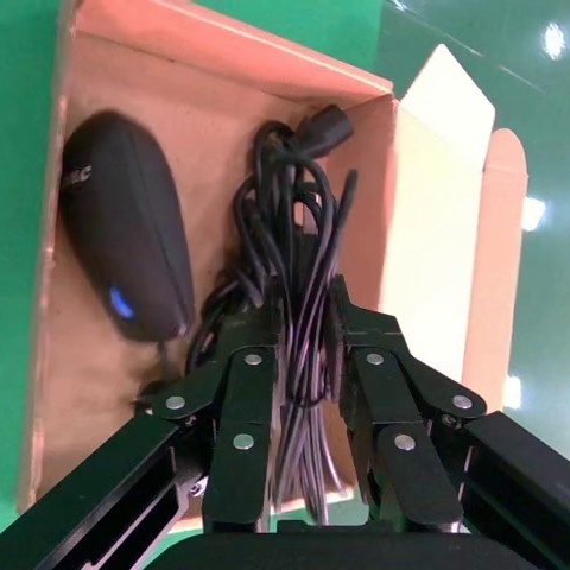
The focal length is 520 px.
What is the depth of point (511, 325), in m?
0.47
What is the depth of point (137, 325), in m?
0.25
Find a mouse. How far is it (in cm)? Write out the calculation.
Pixel: (119, 204)
Edges: (97, 112), (150, 341)
Apparent size = sqrt((150 - 97)**2 + (341 - 112)**2) = 235 px
True size ~ 11.0 cm
Depth = focal length * true size / apparent size = 520 * 11.0 / 235 = 24.3 cm
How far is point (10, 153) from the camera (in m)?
0.24
